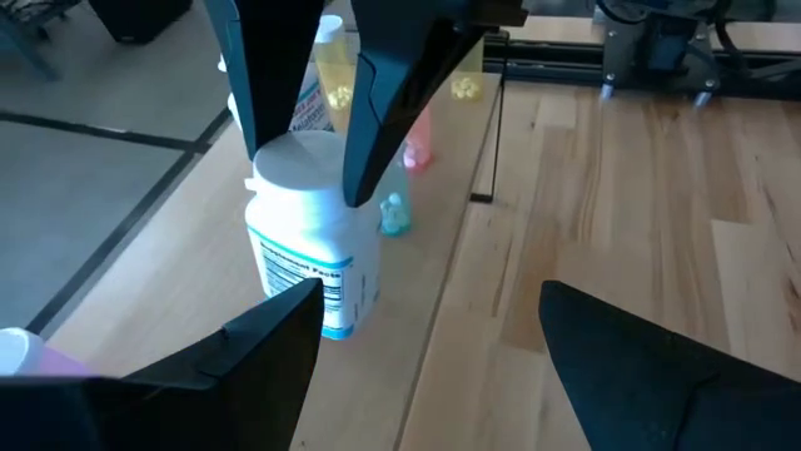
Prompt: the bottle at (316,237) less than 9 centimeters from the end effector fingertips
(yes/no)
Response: Yes.

